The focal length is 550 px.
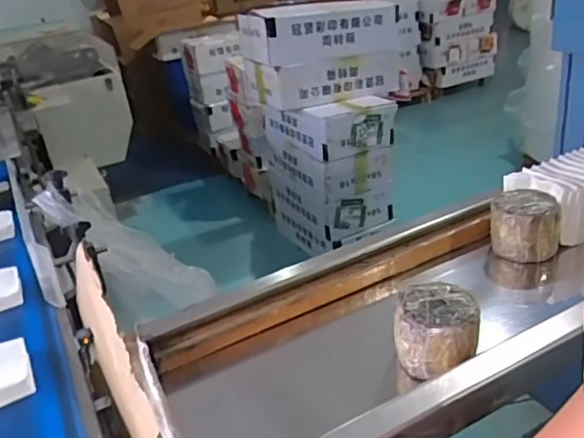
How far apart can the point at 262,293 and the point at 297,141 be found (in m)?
1.775

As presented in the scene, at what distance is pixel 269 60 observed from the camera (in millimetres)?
2266

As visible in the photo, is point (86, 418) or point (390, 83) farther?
point (390, 83)

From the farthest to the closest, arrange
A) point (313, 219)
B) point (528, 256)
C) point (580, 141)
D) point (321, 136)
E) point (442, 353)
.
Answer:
point (313, 219)
point (321, 136)
point (580, 141)
point (528, 256)
point (442, 353)

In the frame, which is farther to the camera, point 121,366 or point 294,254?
point 294,254

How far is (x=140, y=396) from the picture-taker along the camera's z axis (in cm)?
62.8

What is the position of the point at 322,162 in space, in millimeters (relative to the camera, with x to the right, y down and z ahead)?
(126, -236, 2302)

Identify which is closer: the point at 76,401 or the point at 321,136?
the point at 76,401

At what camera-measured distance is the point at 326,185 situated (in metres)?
2.335

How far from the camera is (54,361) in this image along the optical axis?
797mm

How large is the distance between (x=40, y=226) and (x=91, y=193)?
2.469 feet

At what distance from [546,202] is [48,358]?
0.744m

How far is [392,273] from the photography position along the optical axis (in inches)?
31.06

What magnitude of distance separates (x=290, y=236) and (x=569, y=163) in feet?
6.622

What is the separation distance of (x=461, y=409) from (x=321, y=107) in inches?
76.20

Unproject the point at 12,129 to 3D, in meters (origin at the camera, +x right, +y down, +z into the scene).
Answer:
(-1.001, -0.320, 1.970)

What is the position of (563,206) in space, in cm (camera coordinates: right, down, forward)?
(37.7, -1.8, 76.5)

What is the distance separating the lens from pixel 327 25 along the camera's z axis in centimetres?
220.6

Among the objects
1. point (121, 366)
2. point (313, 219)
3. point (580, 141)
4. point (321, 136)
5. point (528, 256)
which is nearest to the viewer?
point (121, 366)

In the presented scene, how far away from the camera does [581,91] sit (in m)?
1.197

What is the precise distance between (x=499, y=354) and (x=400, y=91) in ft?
7.230

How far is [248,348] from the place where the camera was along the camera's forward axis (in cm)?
71.9

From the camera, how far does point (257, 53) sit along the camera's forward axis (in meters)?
2.314
